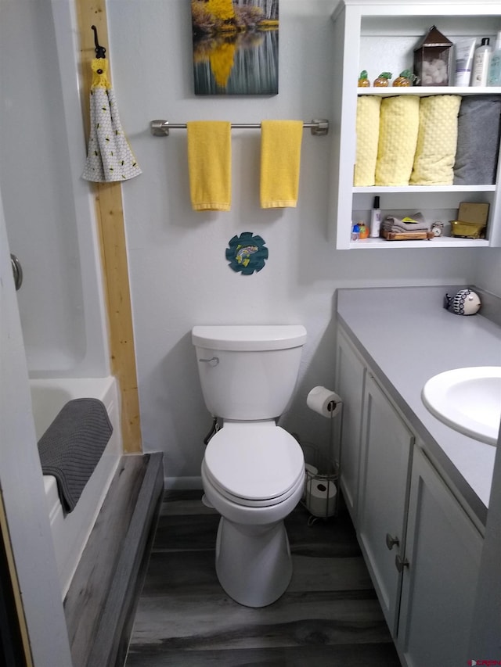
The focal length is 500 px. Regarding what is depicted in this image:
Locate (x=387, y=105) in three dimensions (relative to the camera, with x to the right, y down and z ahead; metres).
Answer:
(0.49, -0.82, 1.79)

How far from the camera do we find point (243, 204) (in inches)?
80.0

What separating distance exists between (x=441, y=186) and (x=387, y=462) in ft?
3.37

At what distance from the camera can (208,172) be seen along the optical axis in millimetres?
1885

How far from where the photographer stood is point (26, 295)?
6.93 ft

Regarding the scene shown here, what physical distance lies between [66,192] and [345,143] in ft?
3.58

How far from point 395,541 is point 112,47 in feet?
6.36

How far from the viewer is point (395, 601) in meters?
1.39

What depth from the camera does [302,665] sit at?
1.53m

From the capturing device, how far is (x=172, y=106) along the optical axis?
1.92 m

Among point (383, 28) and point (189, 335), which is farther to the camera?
point (189, 335)

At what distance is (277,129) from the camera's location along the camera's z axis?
185 cm

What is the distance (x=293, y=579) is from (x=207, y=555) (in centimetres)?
36

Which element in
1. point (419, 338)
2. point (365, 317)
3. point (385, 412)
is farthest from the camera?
point (365, 317)

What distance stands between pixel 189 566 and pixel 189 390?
72 cm

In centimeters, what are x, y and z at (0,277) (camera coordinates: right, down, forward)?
(-34, -8, 68)

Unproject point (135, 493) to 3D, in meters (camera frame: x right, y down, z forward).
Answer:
(-0.47, 0.65, 2.04)

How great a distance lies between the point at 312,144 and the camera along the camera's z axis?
1.96 metres

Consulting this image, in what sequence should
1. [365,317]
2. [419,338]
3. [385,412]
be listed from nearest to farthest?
[385,412] → [419,338] → [365,317]

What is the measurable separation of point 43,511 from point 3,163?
1.63m

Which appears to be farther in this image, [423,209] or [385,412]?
[423,209]

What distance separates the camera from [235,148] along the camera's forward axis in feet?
6.44
